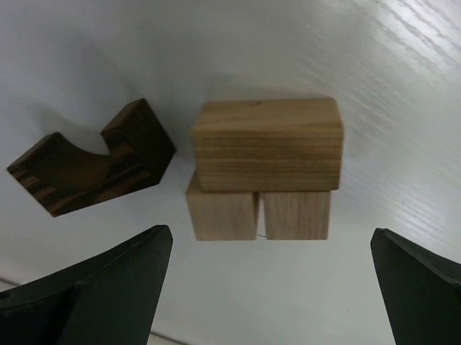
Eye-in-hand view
<question>If the image were flipped top-to-bottom, would the tan brick at pixel (267, 143) lie to the left or right of the dark brown arch?</question>
<answer>Right.</answer>
<question>From the camera's view, which side of the dark brown arch should you push, left or right, to slide it toward the tan brick at pixel (267, 143)?</question>
<answer>Left.</answer>
